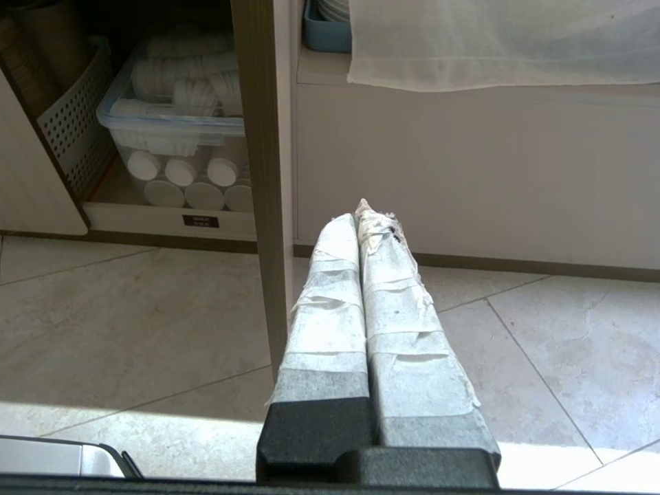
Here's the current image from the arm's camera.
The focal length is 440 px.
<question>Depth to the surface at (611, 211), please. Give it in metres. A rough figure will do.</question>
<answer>0.81 m</answer>
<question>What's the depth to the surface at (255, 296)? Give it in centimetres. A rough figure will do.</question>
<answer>89 cm</answer>
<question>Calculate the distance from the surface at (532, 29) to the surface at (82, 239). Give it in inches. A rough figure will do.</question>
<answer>37 in</answer>
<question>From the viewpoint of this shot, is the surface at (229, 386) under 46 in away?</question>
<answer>yes</answer>
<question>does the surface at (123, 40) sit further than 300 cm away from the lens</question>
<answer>no</answer>
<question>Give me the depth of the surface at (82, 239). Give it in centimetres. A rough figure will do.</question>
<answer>96 cm</answer>
